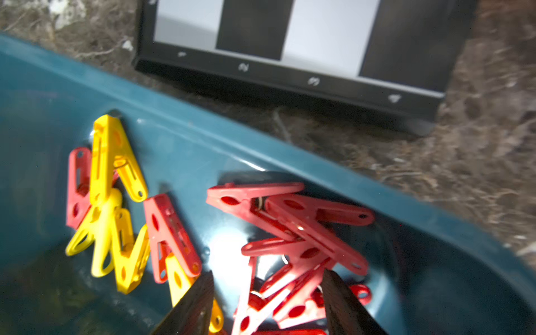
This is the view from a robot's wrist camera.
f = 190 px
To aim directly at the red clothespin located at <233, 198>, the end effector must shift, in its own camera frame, up.
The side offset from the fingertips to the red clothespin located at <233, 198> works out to 19 mm to the left.
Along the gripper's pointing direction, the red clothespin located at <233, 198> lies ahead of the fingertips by 29 mm.
